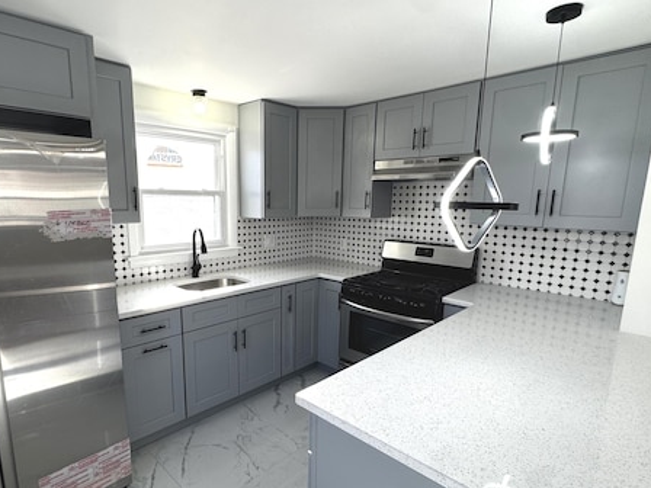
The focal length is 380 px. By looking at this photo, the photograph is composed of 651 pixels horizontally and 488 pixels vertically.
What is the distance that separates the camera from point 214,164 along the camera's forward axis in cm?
307

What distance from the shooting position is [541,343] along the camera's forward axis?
1.76m

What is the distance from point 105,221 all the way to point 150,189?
1.08m

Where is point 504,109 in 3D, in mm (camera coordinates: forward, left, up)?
(2492, -1062, 806)

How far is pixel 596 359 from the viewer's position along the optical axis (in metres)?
1.62

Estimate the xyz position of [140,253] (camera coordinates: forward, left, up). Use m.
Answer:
(2.58, 1.35, -0.07)

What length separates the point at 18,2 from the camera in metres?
1.40

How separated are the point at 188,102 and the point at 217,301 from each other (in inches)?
58.7

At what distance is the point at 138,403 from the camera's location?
206cm

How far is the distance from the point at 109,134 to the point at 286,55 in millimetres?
1082

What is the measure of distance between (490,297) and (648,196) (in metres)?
0.96

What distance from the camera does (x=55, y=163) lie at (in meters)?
1.47

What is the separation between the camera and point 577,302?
247 centimetres

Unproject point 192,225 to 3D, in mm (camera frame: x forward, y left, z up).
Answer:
(2939, 1093, 141)

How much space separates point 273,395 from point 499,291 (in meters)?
1.83

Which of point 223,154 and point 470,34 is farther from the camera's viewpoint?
point 223,154

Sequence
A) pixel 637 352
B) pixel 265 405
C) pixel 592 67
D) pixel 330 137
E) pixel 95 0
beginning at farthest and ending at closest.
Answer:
pixel 330 137 > pixel 265 405 > pixel 592 67 > pixel 637 352 > pixel 95 0

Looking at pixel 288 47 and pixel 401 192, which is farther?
pixel 401 192

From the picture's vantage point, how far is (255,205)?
10.0ft

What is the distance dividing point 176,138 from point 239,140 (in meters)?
0.53

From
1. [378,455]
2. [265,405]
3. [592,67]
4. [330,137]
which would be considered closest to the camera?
[378,455]

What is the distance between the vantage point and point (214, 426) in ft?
8.05
